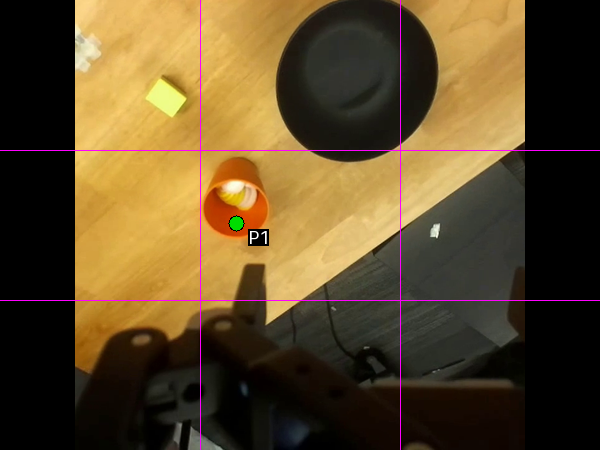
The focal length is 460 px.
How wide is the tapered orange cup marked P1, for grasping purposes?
about 8.0cm
